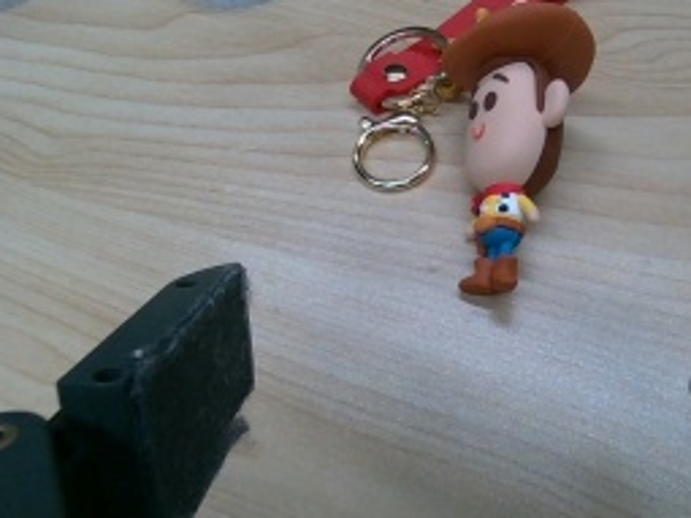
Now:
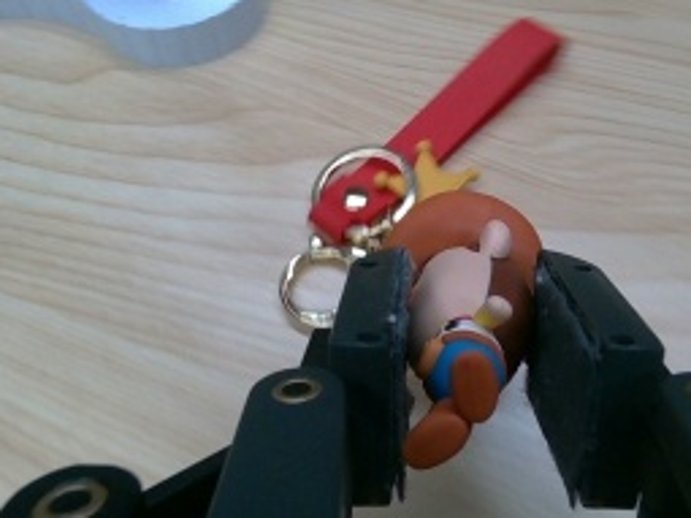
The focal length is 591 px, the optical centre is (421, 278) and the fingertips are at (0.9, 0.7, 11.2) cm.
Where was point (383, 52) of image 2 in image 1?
out of view
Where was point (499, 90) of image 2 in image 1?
out of view
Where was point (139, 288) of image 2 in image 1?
[231, 194]
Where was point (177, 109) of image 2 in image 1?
[251, 42]
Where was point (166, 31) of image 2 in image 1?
out of view
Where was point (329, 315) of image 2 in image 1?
[401, 183]
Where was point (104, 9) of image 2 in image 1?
out of view
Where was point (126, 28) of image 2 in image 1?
out of view
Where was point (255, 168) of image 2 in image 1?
[327, 85]
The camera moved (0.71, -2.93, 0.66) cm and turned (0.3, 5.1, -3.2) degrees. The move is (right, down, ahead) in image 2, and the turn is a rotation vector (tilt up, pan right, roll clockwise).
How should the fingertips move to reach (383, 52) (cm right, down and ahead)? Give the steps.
In image 1: out of view, so can't triangulate
Depth by eye ≈ 20.6 cm
Right of the camera = (x - centre x) · depth / focal length = (383 - 421) · 20.6 / 591 = -1.3 cm
Down from the camera = (y - centre y) · depth / focal length = (52 - 278) · 20.6 / 591 = -7.9 cm
From the fingertips = (right, down, depth) - fingertips = (-1.3, -7.9, 20.6) - (0.9, 0.7, 11.2) = (-2.2, -8.6, 9.4) cm
Between the fingers? no
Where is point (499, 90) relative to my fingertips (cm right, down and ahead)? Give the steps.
In image 1: out of view, so can't triangulate
Depth by eye ≈ 18.9 cm
Right of the camera = (x - centre x) · depth / focal length = (499 - 421) · 18.9 / 591 = 2.5 cm
Down from the camera = (y - centre y) · depth / focal length = (90 - 278) · 18.9 / 591 = -6.0 cm
From the fingertips = (right, down, depth) - fingertips = (2.5, -6.0, 18.9) - (0.9, 0.7, 11.2) = (1.6, -6.7, 7.7) cm
Between the fingers? no
